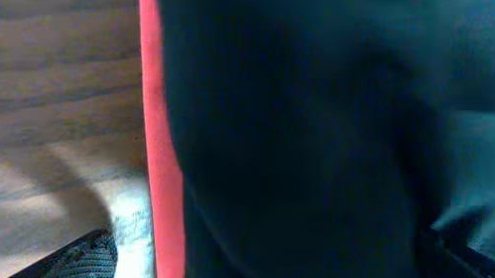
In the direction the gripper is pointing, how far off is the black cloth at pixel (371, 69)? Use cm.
Roughly 2.5 cm.
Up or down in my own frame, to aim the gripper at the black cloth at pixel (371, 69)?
Shift up.
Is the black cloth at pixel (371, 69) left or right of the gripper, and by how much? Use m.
That's 0.034 m to the right.
